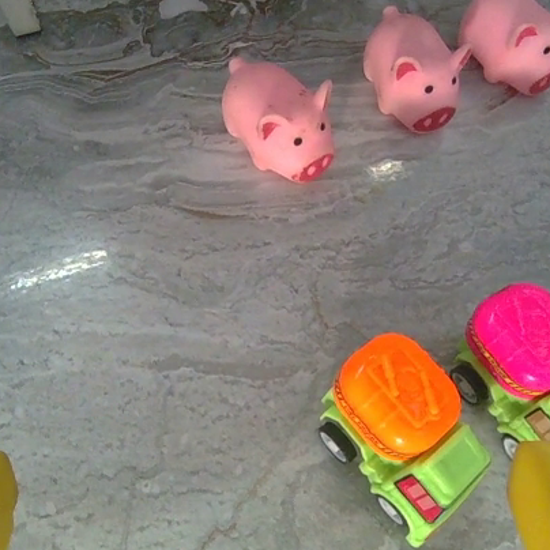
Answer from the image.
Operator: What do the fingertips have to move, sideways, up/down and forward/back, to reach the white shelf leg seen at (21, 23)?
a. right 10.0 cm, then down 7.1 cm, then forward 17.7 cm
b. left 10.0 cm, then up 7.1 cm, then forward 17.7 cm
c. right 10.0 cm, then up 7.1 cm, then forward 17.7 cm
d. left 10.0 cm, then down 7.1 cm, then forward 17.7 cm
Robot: b
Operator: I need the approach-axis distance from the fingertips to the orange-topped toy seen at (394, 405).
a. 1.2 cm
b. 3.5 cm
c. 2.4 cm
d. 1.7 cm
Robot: b
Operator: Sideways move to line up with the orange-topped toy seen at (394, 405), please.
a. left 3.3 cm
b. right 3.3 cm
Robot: b
